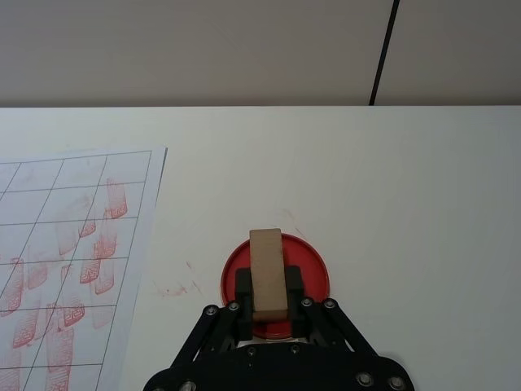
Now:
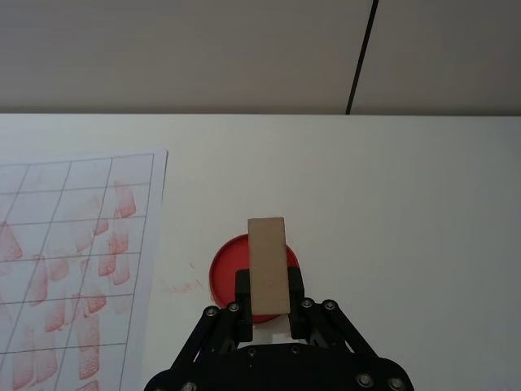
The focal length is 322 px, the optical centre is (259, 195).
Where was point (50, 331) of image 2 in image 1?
[18, 346]
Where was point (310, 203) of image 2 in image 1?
[324, 203]
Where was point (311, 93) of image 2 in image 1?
[326, 81]
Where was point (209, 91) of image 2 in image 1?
[213, 82]
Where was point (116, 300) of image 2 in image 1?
[96, 312]
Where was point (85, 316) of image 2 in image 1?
[59, 330]
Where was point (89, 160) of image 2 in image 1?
[82, 158]
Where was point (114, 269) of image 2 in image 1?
[97, 275]
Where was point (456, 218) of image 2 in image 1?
[504, 222]
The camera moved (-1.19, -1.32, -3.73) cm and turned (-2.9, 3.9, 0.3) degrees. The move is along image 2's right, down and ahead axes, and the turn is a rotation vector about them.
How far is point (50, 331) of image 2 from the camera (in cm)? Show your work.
Same point in image 1: (18, 346)
Lens distortion: small
Corrected for the turn = (18, 346) rotated by (2.9, -3.9, -0.3) degrees = (-11, 336)
Shift in x = -11 − 50 = -61 px
Pixels from centre = -11 − 259 = -270 px
Depth = (focal length × move right − pixels from centre × move ahead) / shift = (322 × (-1.19) − (-270) × (-3.73)) / (-61) = (-383.18 − 1007.1) / (-61) = -1390.28 / (-61) = 22.8 cm
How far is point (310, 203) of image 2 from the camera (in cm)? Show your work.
Same point in image 1: (324, 203)
Lens distortion: small
Corrected for the turn = (324, 203) rotated by (2.9, -3.9, -0.3) degrees = (301, 186)
Shift in y = 186 − 203 = -17 px
Pixels from centre = 186 − 195 = -9 px
Depth = (focal length × move down − pixels from centre × move ahead) / shift = (322 × (-1.32) − (-9) × (-3.73)) / (-17) = (-425.04 − 33.57) / (-17) = -458.61 / (-17) = 27.0 cm
